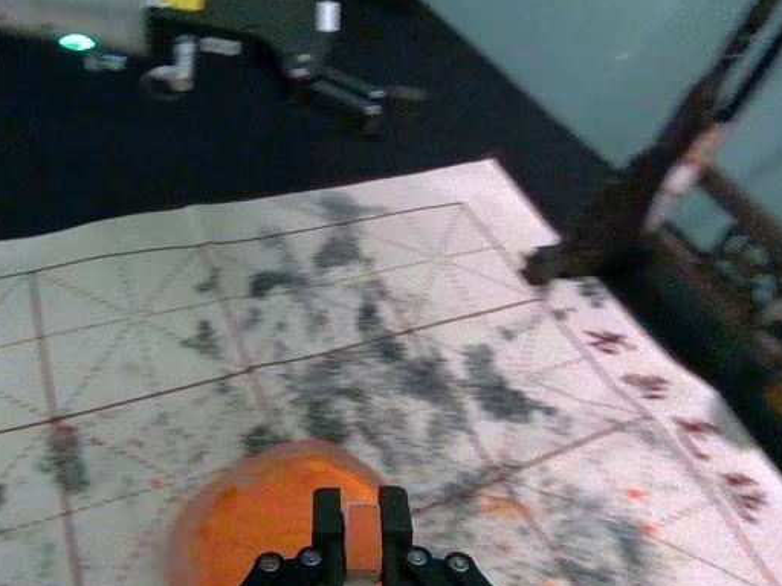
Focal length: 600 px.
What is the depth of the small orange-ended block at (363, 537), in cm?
13.6
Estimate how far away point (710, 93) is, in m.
0.305
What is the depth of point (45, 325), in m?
0.322
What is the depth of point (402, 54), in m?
0.598
